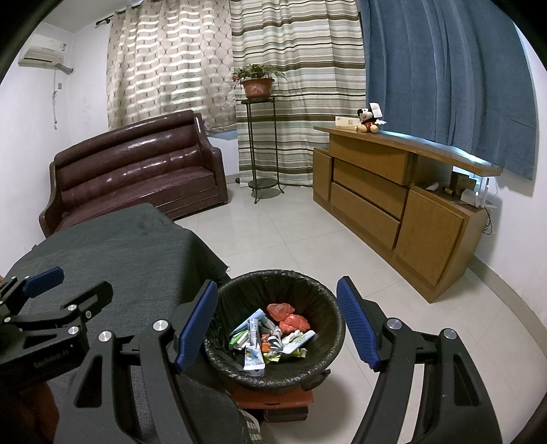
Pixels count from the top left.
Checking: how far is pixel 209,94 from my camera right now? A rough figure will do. Roughly 186 centimeters.
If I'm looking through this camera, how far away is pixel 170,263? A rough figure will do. 29 centimeters or so.
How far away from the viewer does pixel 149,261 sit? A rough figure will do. 30 centimeters.
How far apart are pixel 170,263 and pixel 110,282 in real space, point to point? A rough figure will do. About 12 centimeters, straight-line.
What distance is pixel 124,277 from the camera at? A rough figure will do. Approximately 26 centimeters.
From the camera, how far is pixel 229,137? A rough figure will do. 217 centimeters.
